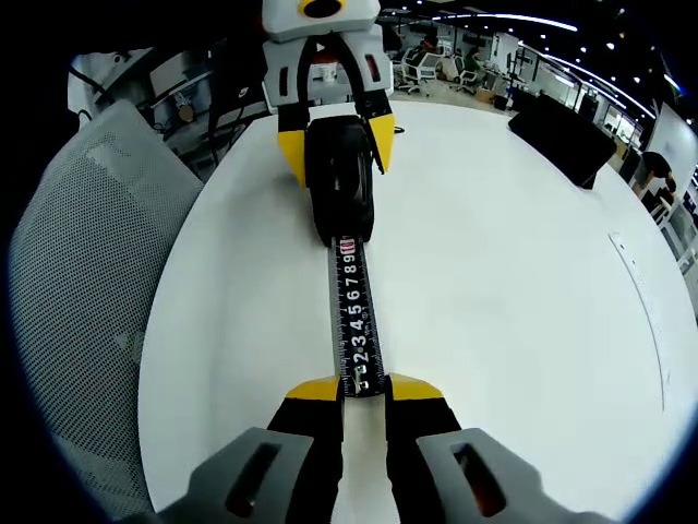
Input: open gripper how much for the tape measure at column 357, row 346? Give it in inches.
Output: 1 inch.
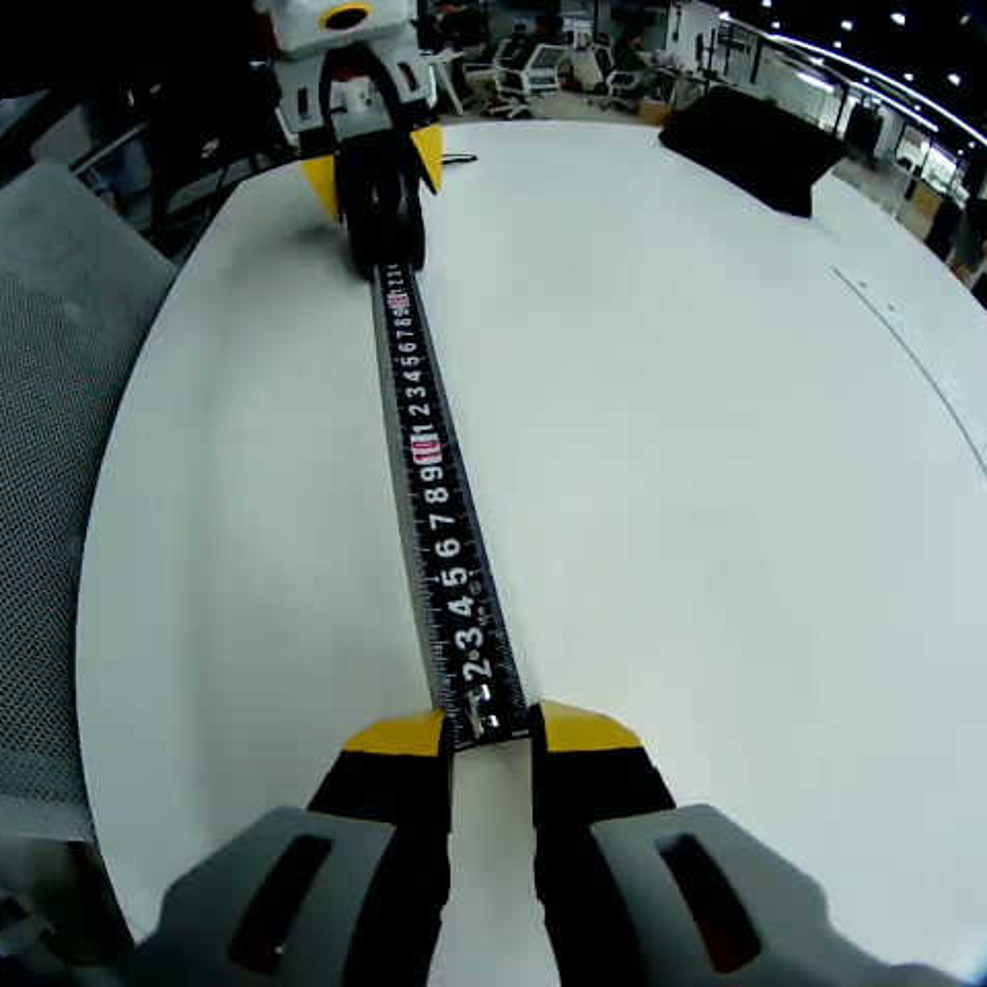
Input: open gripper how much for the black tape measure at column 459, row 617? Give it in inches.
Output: 1 inch.
